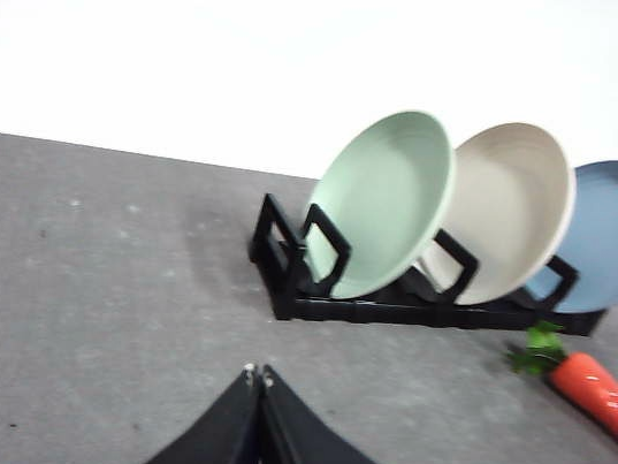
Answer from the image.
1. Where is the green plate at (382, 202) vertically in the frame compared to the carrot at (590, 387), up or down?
up
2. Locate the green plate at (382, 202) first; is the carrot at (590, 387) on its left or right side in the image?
right
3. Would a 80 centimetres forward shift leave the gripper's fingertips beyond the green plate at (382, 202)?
Yes
